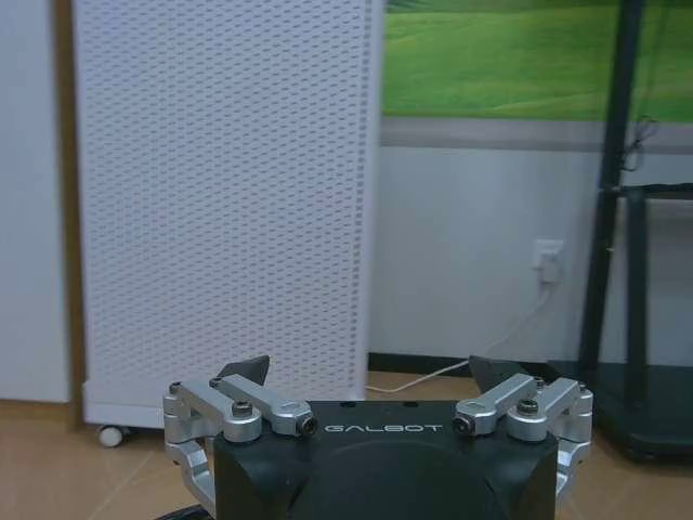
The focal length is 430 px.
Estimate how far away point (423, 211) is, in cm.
126.5
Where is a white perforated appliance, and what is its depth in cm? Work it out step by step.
Pixel: (230, 113)
Endpoints: (81, 213), (371, 213)
Size in the image = 371 - 81 = 290 px
Real size ≈ 54.4 cm
Distance = focal length * real size / size in the image = 430 * 54.4 / 290 = 80.7 cm
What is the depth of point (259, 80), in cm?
74.3
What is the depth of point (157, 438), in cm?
88.9
